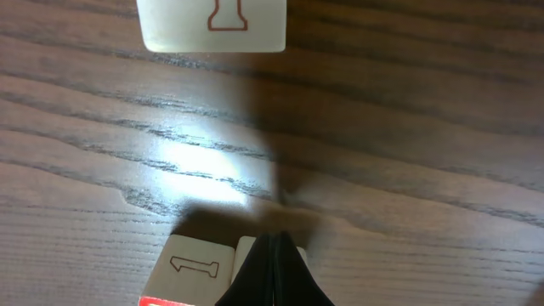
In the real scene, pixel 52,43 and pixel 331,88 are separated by 90 millimetres, point to point.
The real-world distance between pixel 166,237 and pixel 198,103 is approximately 64 millimetres.
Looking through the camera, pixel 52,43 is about 86 millimetres away.
